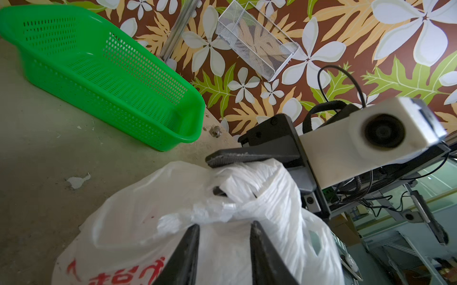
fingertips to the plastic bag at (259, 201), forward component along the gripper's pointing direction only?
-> 0.6 cm
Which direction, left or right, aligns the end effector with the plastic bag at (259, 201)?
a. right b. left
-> a. right
